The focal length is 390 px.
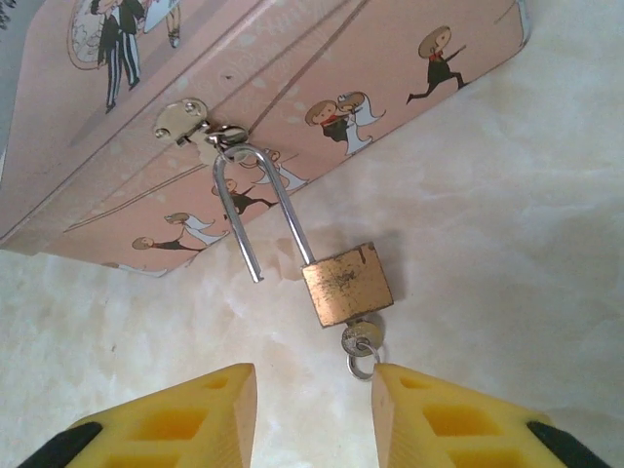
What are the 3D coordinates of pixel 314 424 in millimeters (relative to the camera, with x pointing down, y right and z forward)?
(77, 1, 157)

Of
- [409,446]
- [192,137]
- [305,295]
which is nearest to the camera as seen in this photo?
[409,446]

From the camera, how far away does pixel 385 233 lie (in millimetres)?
163

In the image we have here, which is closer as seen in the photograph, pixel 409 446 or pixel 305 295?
pixel 409 446

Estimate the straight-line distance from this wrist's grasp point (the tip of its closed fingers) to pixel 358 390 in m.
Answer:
0.065

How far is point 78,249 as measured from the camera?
186 millimetres

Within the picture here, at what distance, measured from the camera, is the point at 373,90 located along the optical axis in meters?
0.148

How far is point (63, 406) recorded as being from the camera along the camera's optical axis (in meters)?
0.259

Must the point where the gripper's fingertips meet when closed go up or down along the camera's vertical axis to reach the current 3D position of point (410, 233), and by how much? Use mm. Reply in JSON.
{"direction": "up", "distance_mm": 37}

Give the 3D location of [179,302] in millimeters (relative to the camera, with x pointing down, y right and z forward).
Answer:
(38, -77, 223)

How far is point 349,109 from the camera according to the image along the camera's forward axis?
154 millimetres

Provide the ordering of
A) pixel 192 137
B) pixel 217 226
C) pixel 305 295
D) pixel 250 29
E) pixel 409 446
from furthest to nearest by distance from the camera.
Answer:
pixel 217 226 → pixel 305 295 → pixel 192 137 → pixel 250 29 → pixel 409 446

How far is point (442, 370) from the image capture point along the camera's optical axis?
0.137 metres

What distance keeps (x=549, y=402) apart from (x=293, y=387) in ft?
0.317

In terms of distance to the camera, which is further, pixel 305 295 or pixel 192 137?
pixel 305 295

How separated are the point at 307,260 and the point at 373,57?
0.256 feet

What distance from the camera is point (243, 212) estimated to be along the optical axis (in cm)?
19.8

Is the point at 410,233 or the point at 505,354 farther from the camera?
the point at 410,233

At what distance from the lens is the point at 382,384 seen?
8.2 cm

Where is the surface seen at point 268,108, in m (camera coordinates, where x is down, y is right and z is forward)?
(-0.048, -0.016, 0.141)

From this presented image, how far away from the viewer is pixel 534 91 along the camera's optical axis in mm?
145

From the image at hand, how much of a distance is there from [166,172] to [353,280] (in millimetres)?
87

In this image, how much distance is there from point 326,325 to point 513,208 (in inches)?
3.19

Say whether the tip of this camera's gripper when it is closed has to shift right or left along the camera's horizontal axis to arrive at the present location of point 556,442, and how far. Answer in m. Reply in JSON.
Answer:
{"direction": "right", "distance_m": 0.037}

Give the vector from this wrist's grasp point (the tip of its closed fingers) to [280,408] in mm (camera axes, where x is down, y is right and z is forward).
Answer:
(39, -15, 75)

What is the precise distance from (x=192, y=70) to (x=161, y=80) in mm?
17

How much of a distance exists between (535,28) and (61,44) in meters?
0.227
